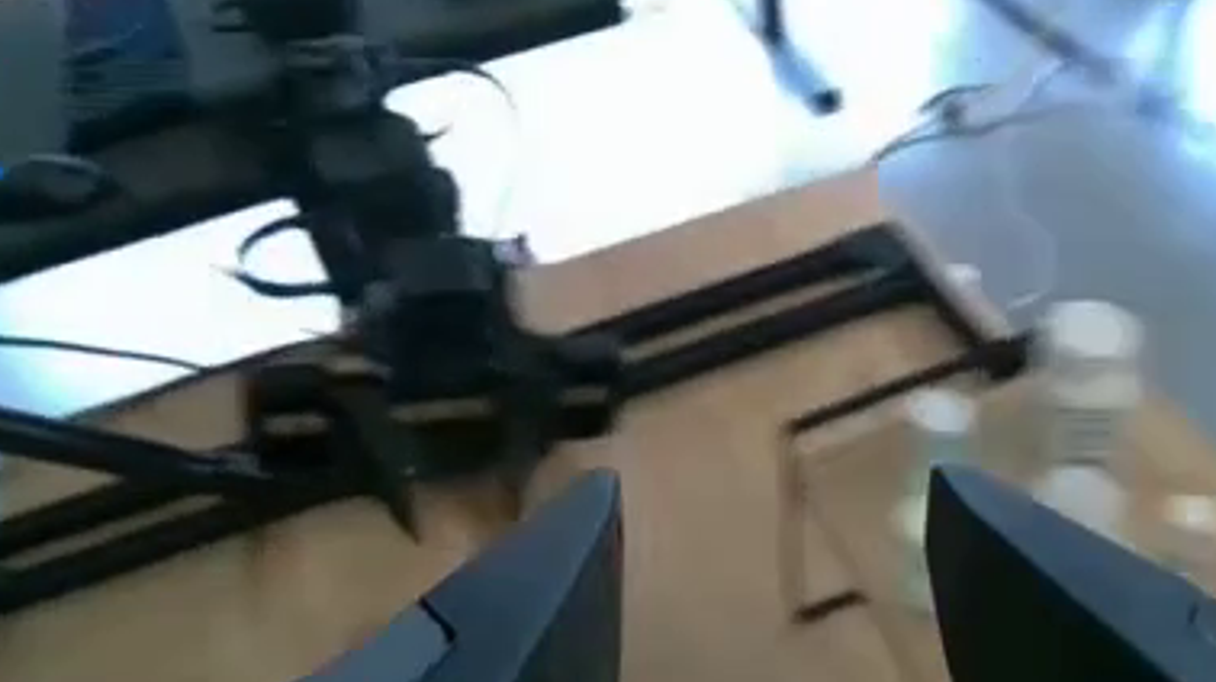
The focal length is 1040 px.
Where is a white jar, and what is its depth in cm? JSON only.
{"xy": [1092, 329], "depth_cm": 47.5}
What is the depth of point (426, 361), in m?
0.52
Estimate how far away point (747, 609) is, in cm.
65.3
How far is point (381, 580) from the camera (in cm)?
69.8
